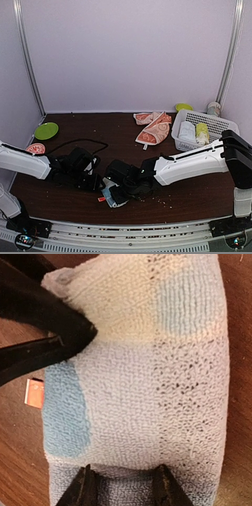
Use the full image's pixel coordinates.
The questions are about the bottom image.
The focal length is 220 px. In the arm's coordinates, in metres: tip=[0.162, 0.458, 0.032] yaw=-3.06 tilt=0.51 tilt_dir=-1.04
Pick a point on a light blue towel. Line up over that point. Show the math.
Light blue towel: at (169, 364)
Going straight down, the gripper lands at: (123, 474)
Error right in the image ≈ 0.020 m
Error up in the image ≈ 0.051 m
Image right, in the arm's axes = (cos(yaw), sin(yaw)) = (cos(-3.06), sin(-3.06)) = (-0.997, -0.082)
Image up, in the arm's axes = (-sin(yaw), cos(yaw)) = (0.082, -0.997)
Move = error right × image right + error up × image up = 0.020 × (-0.997, -0.082) + 0.051 × (0.082, -0.997) = (-0.016, -0.052) m
New position = tip + move = (0.162, 0.458) + (-0.016, -0.052) = (0.146, 0.406) m
Distance to move = √((-0.016)² + (-0.052)²) = 0.054 m
Already lined up (within 0.02 m)? 0.054 ≥ 0.02, so no
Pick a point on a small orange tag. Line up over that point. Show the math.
Small orange tag: at (35, 393)
Going straight down, the gripper lands at: (123, 474)
Error right in the image ≈ -0.058 m
Error up in the image ≈ 0.035 m
Image right, in the arm's axes = (cos(yaw), sin(yaw)) = (cos(-3.06), sin(-3.06)) = (-0.997, -0.082)
Image up, in the arm's axes = (-sin(yaw), cos(yaw)) = (0.082, -0.997)
Move = error right × image right + error up × image up = -0.058 × (-0.997, -0.082) + 0.035 × (0.082, -0.997) = (0.061, -0.030) m
New position = tip + move = (0.162, 0.458) + (0.061, -0.030) = (0.223, 0.428) m
Distance to move = √(0.061² + (-0.030)²) = 0.068 m
Already lined up (within 0.02 m)? 0.068 ≥ 0.02, so no
